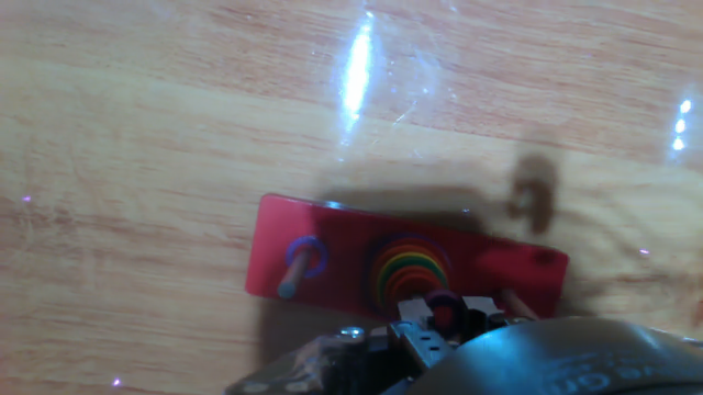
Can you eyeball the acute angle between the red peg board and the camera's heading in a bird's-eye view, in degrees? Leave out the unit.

80

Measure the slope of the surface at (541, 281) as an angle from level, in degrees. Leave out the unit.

1

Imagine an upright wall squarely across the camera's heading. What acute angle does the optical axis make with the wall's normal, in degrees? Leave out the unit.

82

